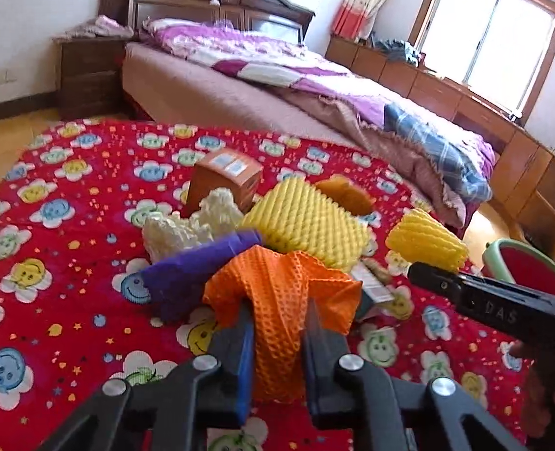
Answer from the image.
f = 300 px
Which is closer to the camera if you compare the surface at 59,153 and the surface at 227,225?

The surface at 227,225.

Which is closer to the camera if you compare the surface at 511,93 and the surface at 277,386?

The surface at 277,386.

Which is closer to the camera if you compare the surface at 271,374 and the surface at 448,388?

The surface at 448,388.

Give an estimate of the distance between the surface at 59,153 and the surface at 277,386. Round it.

34 cm.

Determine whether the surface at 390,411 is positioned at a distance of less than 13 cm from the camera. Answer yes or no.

Yes.

